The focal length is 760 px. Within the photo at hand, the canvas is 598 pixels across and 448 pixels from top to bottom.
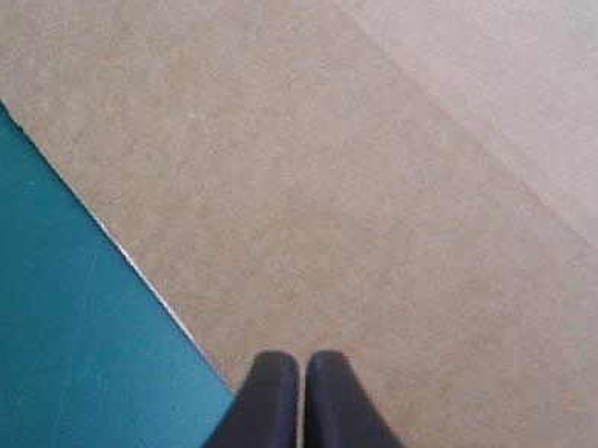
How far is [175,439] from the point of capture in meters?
0.211

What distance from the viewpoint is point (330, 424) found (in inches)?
3.73

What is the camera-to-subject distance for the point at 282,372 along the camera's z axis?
0.357ft

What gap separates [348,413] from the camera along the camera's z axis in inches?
3.85

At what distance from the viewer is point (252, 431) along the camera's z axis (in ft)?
0.302
